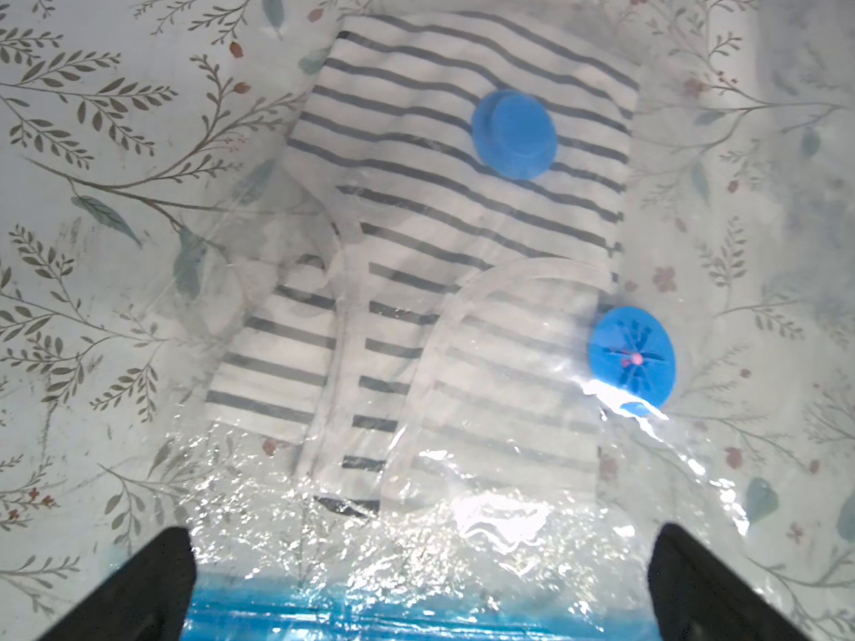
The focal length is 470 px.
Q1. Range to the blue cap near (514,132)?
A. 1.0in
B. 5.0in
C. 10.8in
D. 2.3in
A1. C.

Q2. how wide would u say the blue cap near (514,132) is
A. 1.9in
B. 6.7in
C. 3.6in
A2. A.

